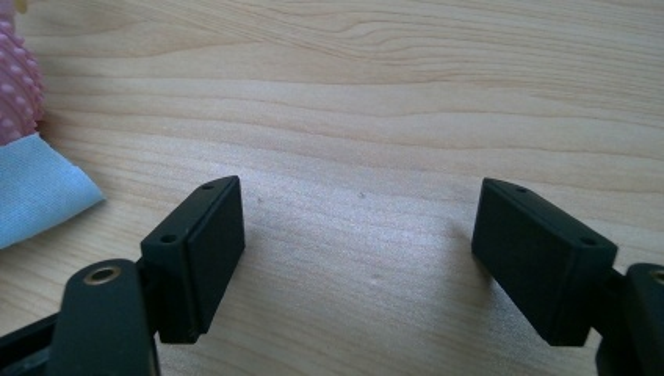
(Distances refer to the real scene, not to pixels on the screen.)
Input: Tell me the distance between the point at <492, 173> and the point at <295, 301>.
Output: 76 millimeters
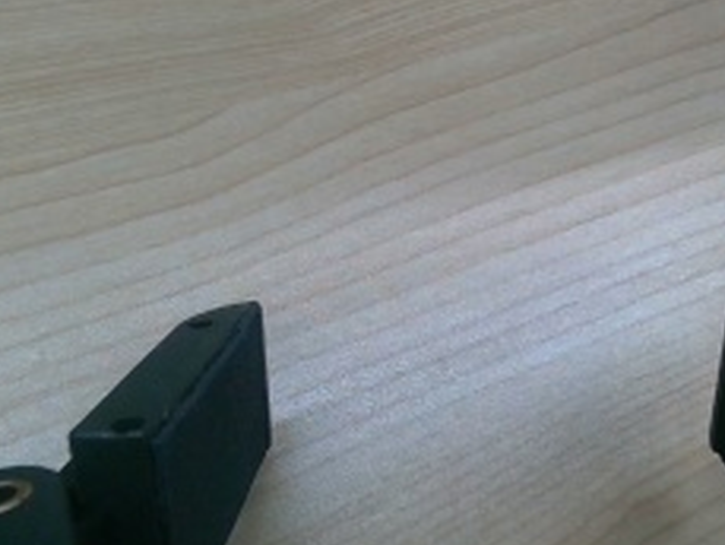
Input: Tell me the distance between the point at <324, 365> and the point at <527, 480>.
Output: 39 millimeters
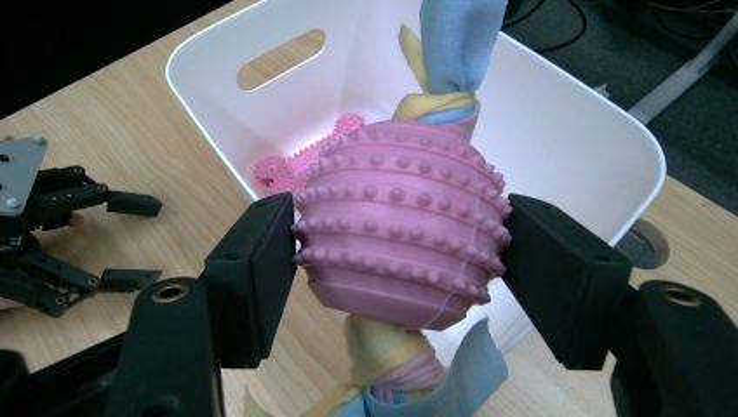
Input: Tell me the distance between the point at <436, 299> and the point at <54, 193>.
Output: 328 millimeters
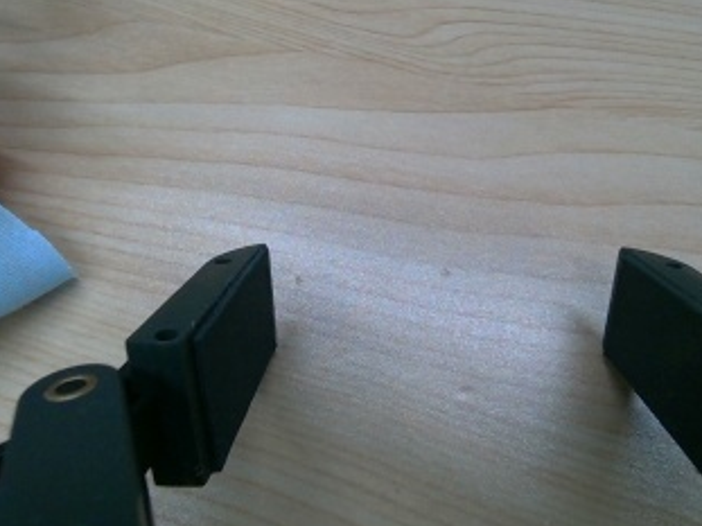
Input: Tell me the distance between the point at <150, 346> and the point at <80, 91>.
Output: 113 millimeters
